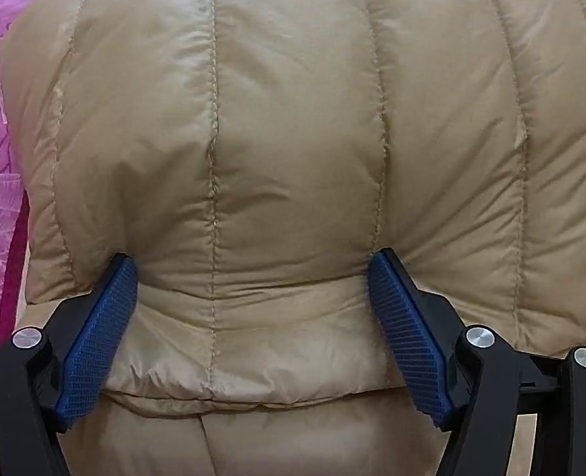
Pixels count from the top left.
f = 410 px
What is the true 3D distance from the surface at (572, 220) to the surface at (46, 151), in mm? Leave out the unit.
164
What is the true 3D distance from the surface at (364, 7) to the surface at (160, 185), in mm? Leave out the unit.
79
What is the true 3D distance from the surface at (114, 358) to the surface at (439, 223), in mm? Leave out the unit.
99
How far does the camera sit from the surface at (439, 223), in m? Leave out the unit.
0.110
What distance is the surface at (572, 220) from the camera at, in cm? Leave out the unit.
10.6
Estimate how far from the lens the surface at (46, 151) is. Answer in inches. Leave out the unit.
4.0
